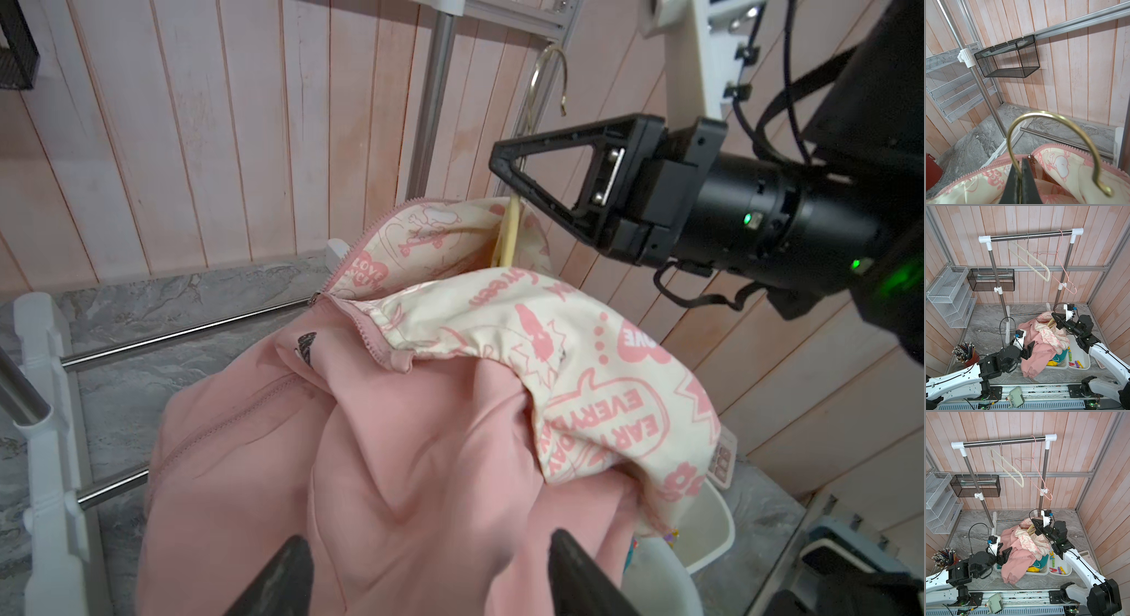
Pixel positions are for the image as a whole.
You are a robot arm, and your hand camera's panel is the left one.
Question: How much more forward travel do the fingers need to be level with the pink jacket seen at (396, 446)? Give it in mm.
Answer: 74 millimeters

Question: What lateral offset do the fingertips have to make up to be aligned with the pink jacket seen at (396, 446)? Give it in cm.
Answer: 1.6 centimeters left

